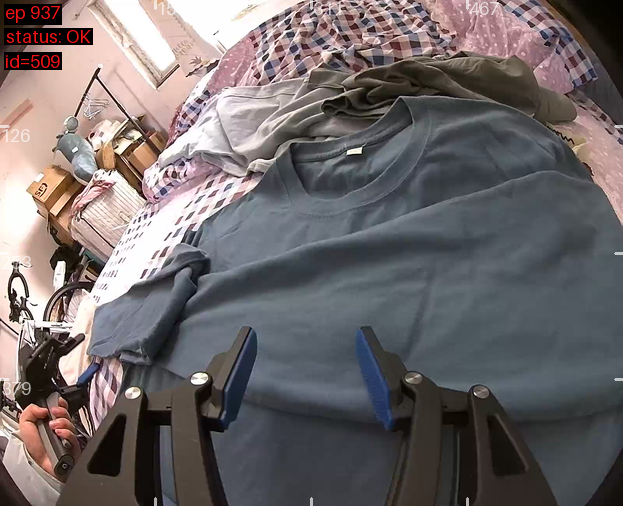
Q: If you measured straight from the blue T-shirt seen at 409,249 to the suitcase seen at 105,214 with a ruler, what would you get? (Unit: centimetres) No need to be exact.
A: 143 centimeters
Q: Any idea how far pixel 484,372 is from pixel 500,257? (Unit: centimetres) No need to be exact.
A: 7 centimeters
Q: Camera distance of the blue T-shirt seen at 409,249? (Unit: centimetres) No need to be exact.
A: 15 centimeters
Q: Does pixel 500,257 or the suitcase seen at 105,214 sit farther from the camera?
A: The suitcase seen at 105,214
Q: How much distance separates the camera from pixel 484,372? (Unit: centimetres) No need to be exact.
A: 9 centimeters
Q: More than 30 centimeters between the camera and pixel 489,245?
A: No
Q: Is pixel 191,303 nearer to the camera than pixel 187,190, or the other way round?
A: Pixel 191,303
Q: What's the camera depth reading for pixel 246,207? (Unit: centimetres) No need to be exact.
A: 31 centimeters
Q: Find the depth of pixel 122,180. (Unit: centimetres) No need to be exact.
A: 102 centimeters
